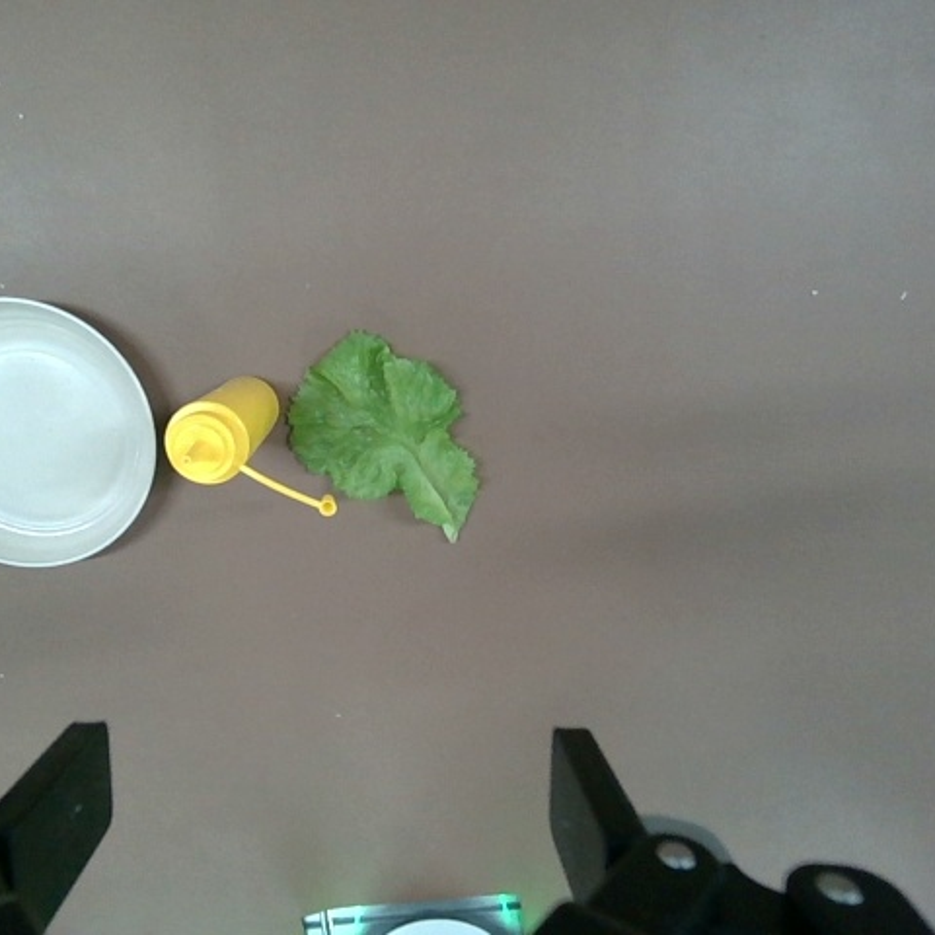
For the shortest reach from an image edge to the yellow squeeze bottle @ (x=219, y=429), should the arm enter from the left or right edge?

left

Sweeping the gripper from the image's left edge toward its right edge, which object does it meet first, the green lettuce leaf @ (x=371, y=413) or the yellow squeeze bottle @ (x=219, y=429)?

the yellow squeeze bottle

